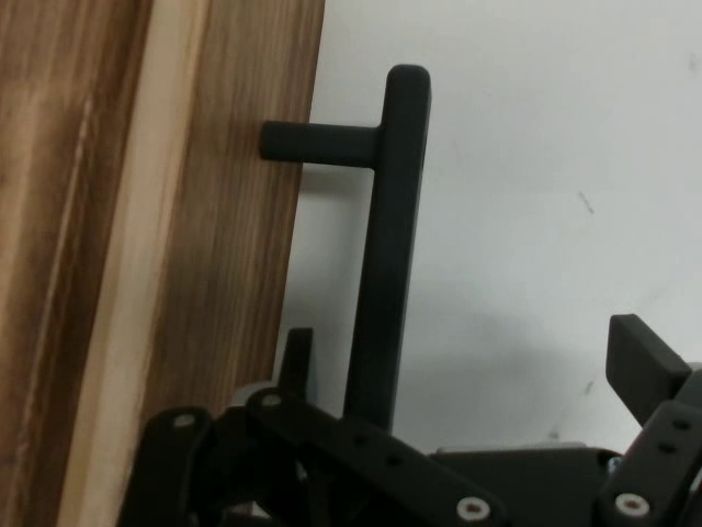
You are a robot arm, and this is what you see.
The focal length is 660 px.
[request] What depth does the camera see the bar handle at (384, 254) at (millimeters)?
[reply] roughly 205 millimeters
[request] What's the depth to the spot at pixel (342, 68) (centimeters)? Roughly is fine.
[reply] roughly 29 centimeters
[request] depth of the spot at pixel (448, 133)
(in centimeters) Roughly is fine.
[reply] roughly 27 centimeters
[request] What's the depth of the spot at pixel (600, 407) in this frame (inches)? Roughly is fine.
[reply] roughly 10 inches
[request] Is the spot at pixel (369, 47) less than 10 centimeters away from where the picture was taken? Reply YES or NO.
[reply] NO
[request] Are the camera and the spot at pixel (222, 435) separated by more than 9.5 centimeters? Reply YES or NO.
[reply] YES
